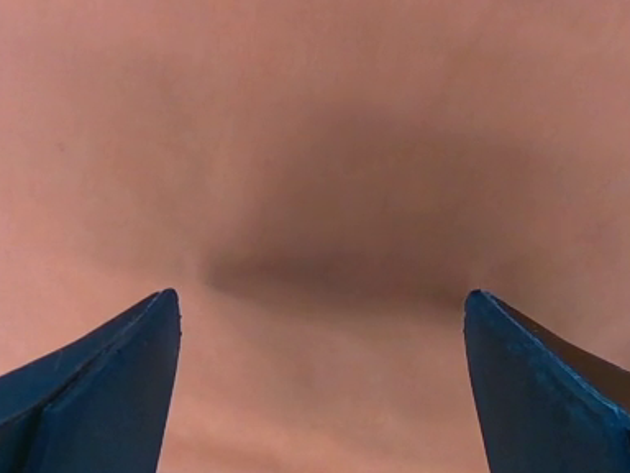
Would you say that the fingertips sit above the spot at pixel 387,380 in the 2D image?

yes

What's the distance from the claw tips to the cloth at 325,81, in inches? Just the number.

2.0

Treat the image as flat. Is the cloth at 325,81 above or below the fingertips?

above

